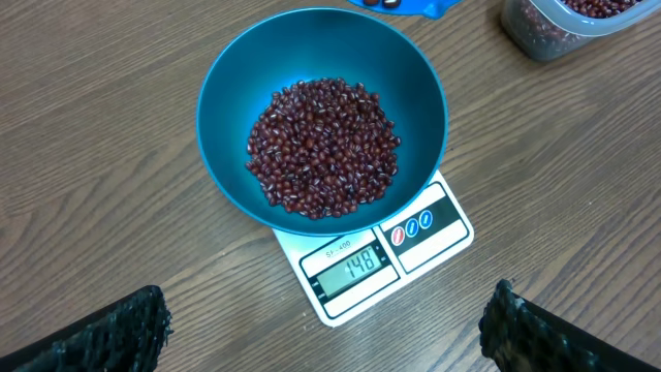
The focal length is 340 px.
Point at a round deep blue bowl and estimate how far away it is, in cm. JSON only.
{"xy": [313, 42], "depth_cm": 27.1}
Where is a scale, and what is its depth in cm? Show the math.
Location: (352, 268)
Opposite edges: (300, 280), (454, 199)
Size in pixels = √((454 - 300)² + (280 - 199)²) = 174 px
Physical size ≈ 15.1 cm
Distance = focal length × physical size / size in pixels = 340 × 15.1 / 174 = 29.5 cm
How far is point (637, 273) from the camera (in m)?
0.301
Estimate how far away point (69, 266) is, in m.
0.290
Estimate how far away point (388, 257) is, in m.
0.283
